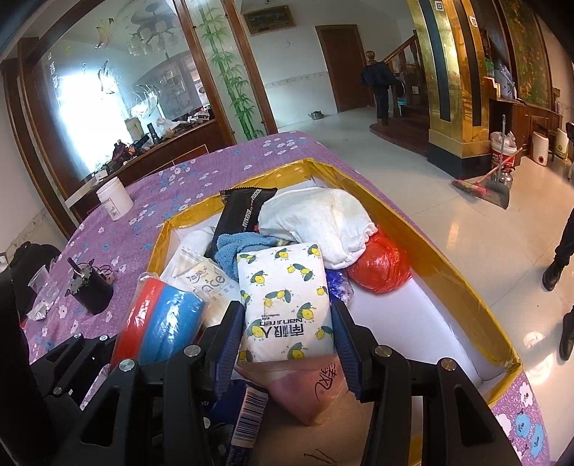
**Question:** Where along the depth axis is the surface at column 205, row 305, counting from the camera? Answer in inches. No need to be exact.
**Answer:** Estimated at 5 in.

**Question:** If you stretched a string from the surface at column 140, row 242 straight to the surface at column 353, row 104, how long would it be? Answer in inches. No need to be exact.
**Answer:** Looks like 199 in.

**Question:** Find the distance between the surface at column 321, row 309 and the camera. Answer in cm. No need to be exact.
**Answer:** 11 cm, roughly.

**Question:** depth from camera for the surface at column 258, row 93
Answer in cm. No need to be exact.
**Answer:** The depth is 114 cm.

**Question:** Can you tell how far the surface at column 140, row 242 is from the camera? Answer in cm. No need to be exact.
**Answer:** I'd estimate 37 cm.

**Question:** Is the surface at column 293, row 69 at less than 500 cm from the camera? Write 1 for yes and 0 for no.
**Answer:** 1

